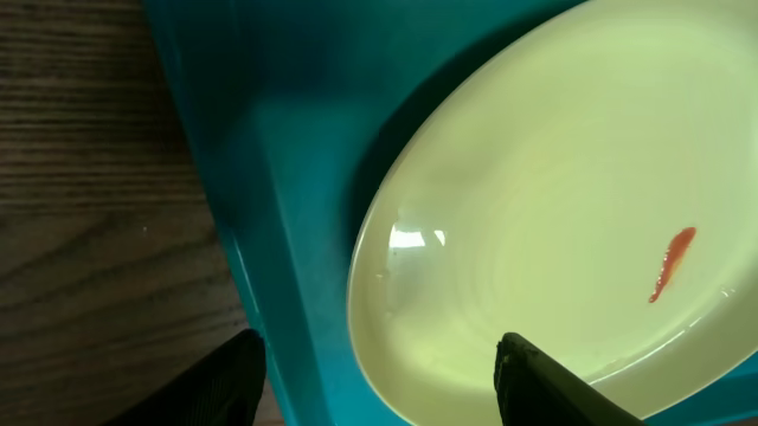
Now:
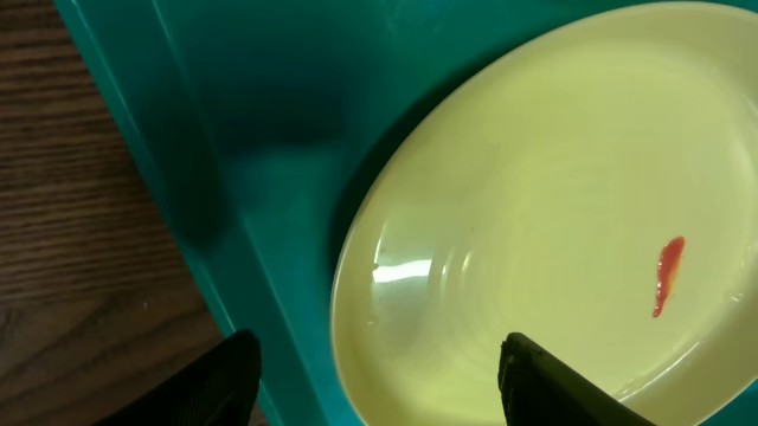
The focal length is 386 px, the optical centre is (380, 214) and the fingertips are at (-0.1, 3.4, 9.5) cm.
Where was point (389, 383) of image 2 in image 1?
[389, 338]
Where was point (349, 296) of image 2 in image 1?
[367, 256]
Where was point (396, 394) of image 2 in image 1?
[394, 349]
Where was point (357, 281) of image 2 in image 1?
[375, 245]
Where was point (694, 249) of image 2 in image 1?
[702, 243]
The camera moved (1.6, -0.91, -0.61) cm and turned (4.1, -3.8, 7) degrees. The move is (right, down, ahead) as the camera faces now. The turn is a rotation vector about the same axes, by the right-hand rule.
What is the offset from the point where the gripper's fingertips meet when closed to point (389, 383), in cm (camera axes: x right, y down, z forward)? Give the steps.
Match in image 1: (389, 338)
Lens distortion: small
Without the rotation = (389, 338) rotated by (-4.1, 3.8, -7) degrees = (432, 366)
Parallax in x = 432 − 389 = 43 px
Pixels from centre = 432 − 380 = 52 px
Depth = (focal length × move right − pixels from centre × move ahead) ÷ parallax = (386 × 1.6 − 52 × (-0.61)) ÷ 43 = (617.6 − (-31.72)) ÷ 43 = 649.32 ÷ 43 = 15.1 cm
Right of the camera = (x − centre x) × depth ÷ focal length = (389 − 380) × 15.1 ÷ 386 = 0.4 cm
Down from the camera = (y − centre y) × depth ÷ focal length = (383 − 214) × 15.1 ÷ 386 = 6.6 cm
Offset = (right, down, depth) − fingertips = (0.4, 6.6, 15.1) − (-0.1, 3.4, 9.5) = (0.5, 3.2, 5.6) cm
Between the fingers? no
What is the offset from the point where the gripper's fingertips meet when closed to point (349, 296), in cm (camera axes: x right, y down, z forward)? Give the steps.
Match in image 1: (367, 256)
Lens distortion: small
Without the rotation = (367, 256) rotated by (-4.1, 3.8, -7) degrees = (400, 284)
Parallax in x = 400 − 349 = 51 px
Pixels from centre = 400 − 380 = 20 px
Depth = (focal length × move right − pixels from centre × move ahead) ÷ parallax = (386 × 1.6 − 20 × (-0.61)) ÷ 51 = (617.6 − (-12.2)) ÷ 51 = 629.8 ÷ 51 = 12.3 cm
Right of the camera = (x − centre x) × depth ÷ focal length = (349 − 380) × 12.3 ÷ 386 = -1.0 cm
Down from the camera = (y − centre y) × depth ÷ focal length = (296 − 214) × 12.3 ÷ 386 = 2.6 cm
Offset = (right, down, depth) − fingertips = (-1.0, 2.6, 12.3) − (-0.1, 3.4, 9.5) = (-0.9, -0.8, 2.8) cm
Between the fingers? no
